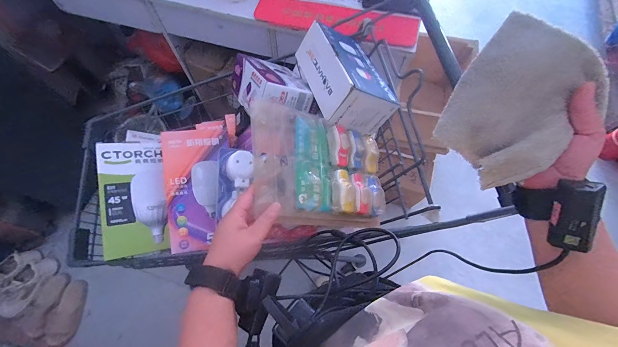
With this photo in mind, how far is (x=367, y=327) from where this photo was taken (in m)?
0.308

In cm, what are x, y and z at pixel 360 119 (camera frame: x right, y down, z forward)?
(9.6, -10.2, 52.6)

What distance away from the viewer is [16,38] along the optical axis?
1147 mm

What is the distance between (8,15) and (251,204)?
1.509 metres

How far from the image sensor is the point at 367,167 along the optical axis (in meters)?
0.547

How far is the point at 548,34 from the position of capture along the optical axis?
275mm

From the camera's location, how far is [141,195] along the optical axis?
1.895 ft

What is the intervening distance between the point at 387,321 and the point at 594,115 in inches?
11.62

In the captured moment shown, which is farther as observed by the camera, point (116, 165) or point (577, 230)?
point (116, 165)

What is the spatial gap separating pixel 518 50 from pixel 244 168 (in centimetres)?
39.2

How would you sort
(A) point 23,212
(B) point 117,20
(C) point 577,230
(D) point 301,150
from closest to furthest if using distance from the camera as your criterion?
(C) point 577,230, (D) point 301,150, (B) point 117,20, (A) point 23,212

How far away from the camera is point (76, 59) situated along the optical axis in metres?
1.400

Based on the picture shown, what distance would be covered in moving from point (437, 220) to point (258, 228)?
0.947ft

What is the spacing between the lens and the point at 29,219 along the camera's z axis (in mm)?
1246

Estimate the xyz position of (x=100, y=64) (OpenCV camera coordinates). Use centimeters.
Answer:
(-113.1, -59.2, 151.9)

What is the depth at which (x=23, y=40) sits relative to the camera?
117.2cm

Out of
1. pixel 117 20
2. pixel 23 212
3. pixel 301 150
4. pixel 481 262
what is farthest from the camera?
pixel 23 212

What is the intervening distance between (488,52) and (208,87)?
106.1cm

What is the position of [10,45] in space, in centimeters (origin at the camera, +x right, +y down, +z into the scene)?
(-120.1, -51.6, 112.6)

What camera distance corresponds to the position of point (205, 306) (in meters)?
0.289

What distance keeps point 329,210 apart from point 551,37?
0.327 m

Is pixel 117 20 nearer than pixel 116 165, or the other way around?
pixel 116 165

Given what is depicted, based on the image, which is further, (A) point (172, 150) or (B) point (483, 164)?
(A) point (172, 150)
